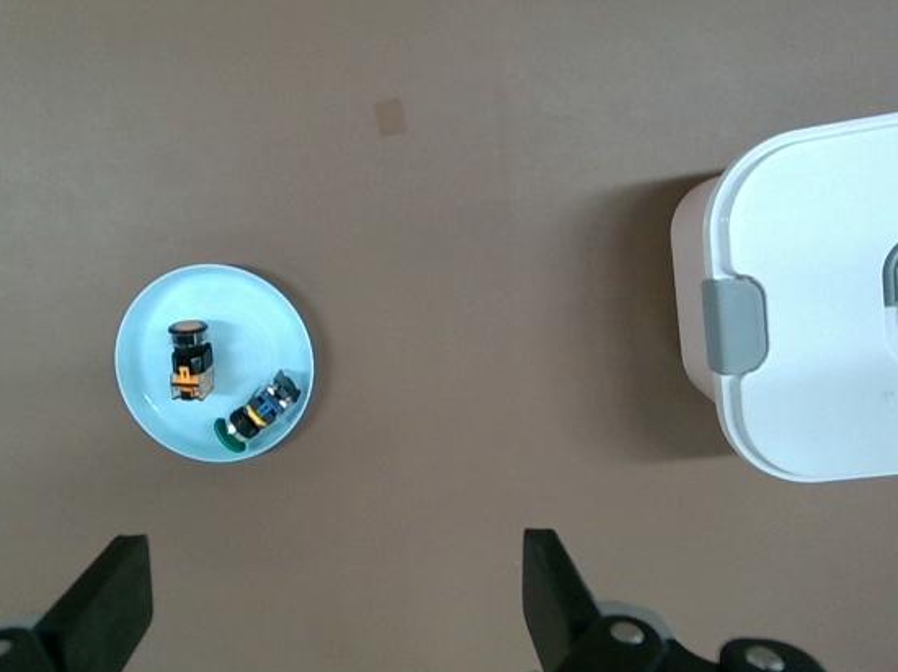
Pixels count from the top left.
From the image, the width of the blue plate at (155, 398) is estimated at 188 mm.
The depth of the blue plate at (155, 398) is 603 mm.
